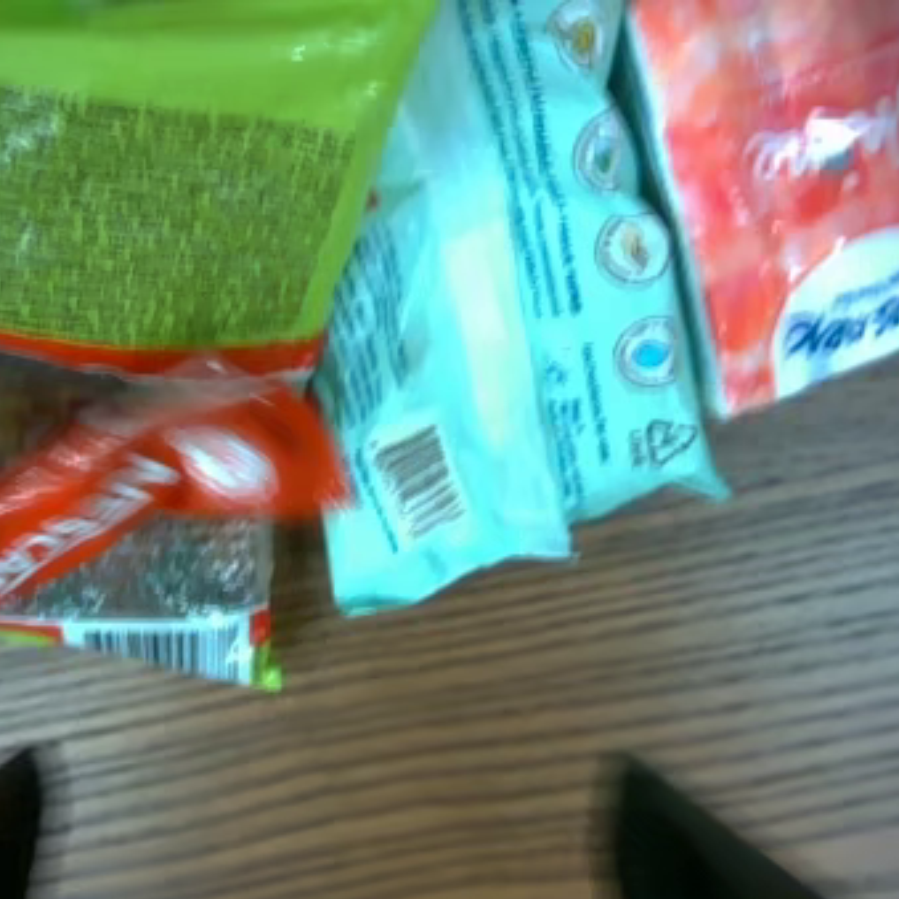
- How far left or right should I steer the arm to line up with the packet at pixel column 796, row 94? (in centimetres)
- 7.2 centimetres to the right
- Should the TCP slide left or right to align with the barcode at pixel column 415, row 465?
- right
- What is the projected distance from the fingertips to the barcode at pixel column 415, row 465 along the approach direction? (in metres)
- 0.084 metres
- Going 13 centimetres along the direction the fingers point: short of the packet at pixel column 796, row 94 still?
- no
